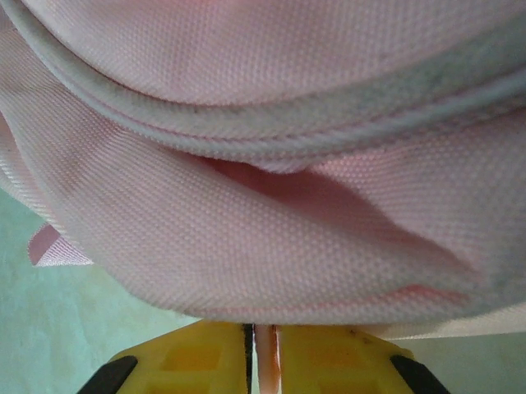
| TCP line-up move for the bag @ <272, 238> | Right: 0.0 in, up: 1.6 in |
| depth at the bag @ <272, 238> | 2.3 in |
